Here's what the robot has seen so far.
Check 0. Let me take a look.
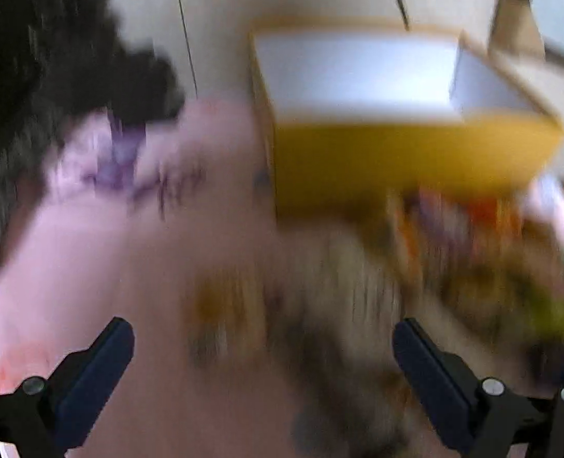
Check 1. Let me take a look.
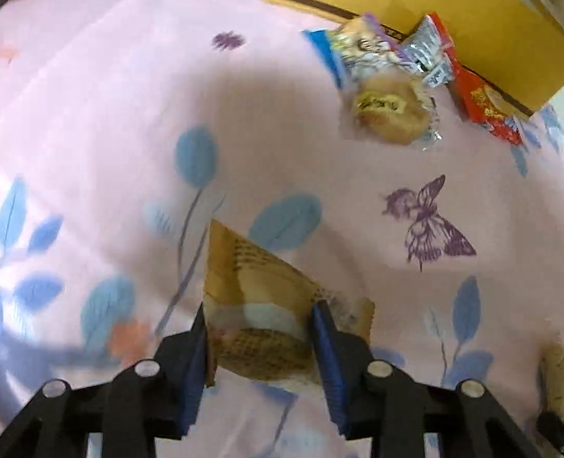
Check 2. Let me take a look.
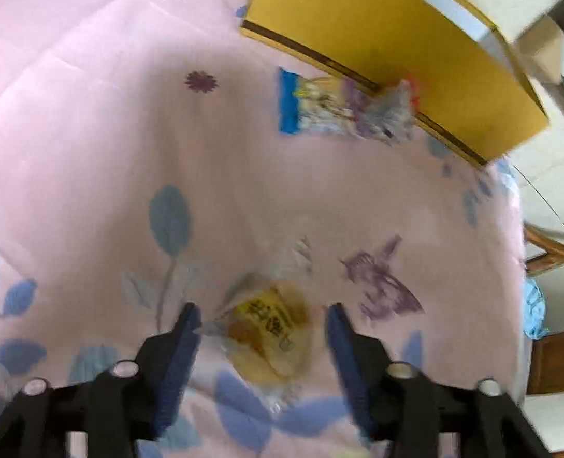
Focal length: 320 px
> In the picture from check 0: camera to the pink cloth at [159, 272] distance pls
10.4 in
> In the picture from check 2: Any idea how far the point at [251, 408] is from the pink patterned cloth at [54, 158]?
7.5 in
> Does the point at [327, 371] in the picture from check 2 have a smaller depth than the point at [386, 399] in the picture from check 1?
no
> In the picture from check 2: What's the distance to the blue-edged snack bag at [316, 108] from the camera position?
9.2 in
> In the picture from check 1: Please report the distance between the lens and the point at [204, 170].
7.6 in
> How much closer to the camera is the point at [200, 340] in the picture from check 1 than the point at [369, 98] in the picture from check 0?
13.4 in
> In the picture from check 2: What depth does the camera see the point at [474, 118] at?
10.8 in
